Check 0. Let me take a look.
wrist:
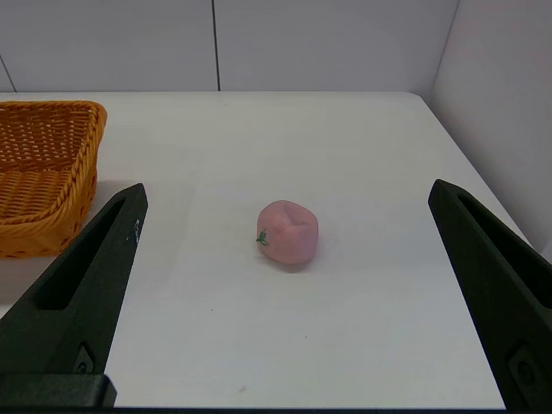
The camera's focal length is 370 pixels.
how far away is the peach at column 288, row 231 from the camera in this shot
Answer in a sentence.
I'd say 12.1 inches.
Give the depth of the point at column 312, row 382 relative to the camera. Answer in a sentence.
I'd say 9.9 inches.
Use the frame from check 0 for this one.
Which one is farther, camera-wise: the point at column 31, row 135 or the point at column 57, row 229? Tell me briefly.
The point at column 31, row 135.
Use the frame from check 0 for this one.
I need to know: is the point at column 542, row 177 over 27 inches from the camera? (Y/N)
N
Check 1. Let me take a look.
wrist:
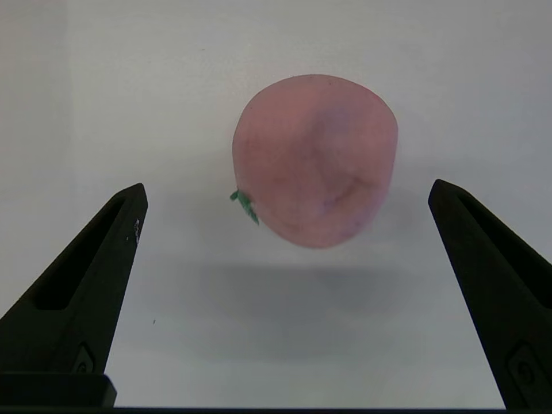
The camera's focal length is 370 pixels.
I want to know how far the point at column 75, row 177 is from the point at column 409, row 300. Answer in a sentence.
I get 6.8 inches.
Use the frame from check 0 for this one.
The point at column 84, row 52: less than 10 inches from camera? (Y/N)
N
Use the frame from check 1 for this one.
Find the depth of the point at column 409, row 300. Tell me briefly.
7.3 inches.
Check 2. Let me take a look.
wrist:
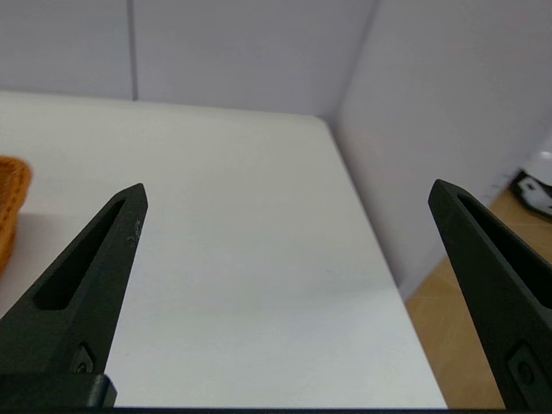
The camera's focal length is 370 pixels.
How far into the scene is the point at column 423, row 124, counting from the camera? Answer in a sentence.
Its depth is about 18.8 inches.
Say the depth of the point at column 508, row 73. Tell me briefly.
14.3 inches or so.
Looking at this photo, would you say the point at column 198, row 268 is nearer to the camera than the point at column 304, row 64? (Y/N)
Y
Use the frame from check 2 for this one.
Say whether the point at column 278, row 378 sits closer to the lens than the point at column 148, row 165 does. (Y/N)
Y
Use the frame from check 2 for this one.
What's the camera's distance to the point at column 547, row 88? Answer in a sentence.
The camera is 13.0 inches from the point at column 547, row 88.
